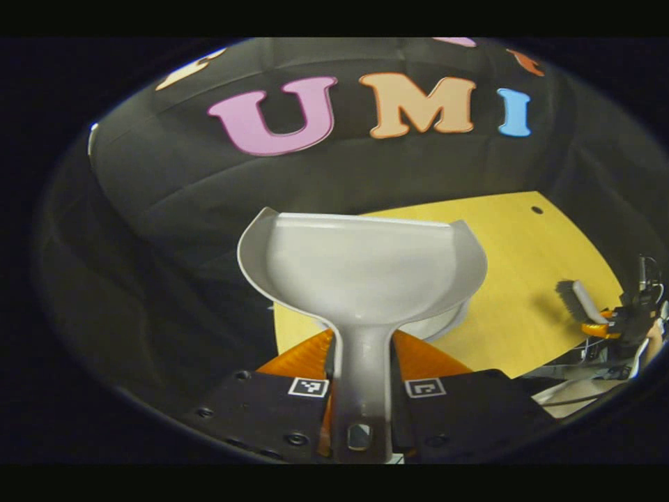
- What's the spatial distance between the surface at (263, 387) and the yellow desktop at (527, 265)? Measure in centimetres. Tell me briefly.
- From the surface at (263, 387) to the yellow desktop at (527, 265) it is 63.1 cm.
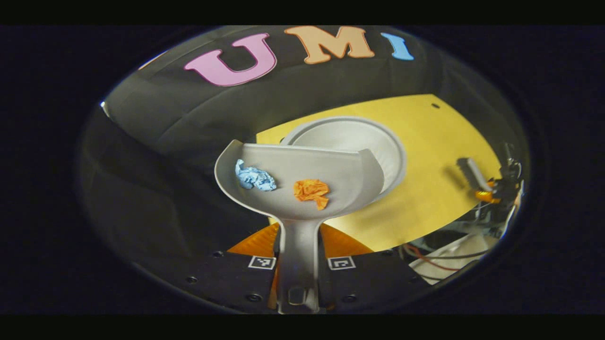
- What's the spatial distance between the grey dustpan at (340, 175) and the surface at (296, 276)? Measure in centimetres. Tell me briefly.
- From the grey dustpan at (340, 175) to the surface at (296, 276) it is 14.7 cm.
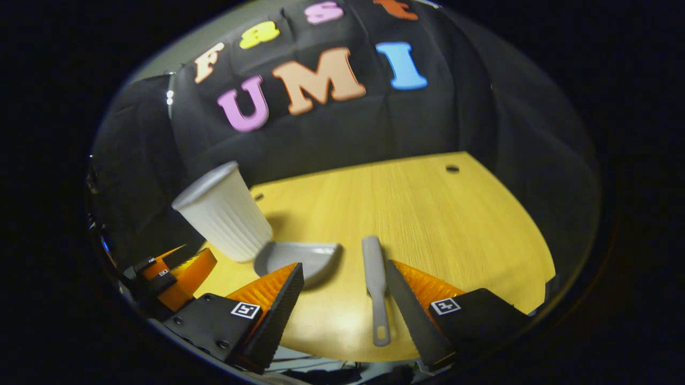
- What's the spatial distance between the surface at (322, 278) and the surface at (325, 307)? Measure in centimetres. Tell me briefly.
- From the surface at (322, 278) to the surface at (325, 307) it is 5.8 cm.
